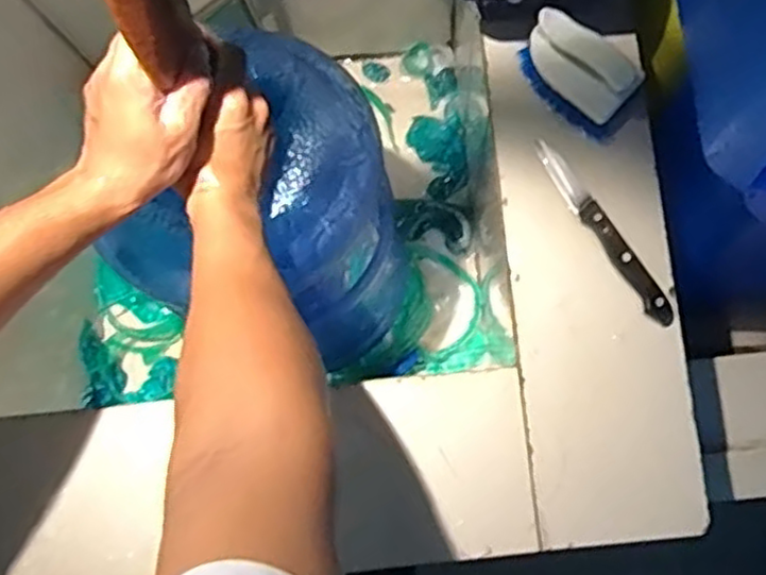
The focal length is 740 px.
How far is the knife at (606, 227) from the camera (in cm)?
60.6
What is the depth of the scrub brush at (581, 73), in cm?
60.8
